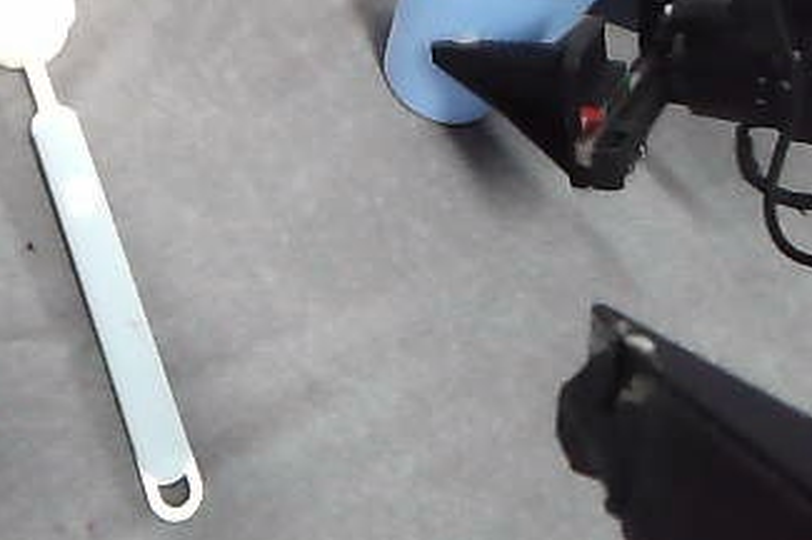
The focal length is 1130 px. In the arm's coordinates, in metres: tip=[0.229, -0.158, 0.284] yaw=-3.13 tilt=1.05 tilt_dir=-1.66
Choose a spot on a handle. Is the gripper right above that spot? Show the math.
Handle: at (163, 453)
Going straight down, the gripper lands: below the image
Error right in the image ≈ 0.014 m
Error up in the image ≈ 0.095 m
Image right, in the arm's axes = (cos(yaw), sin(yaw)) = (cos(-3.13), sin(-3.13)) = (-1.000, -0.012)
Image up, in the arm's axes = (-sin(yaw), cos(yaw)) = (0.012, -1.000)
Move = error right × image right + error up × image up = 0.014 × (-1.000, -0.012) + 0.095 × (0.012, -1.000) = (-0.013, -0.095) m
Target = tip + move = (0.229, -0.158) + (-0.013, -0.095) = (0.216, -0.253) m
Length of the move = √((-0.013)² + (-0.095)²) = 0.096 m
Lined up (within 0.02 m)? 0.096 ≥ 0.02, so no
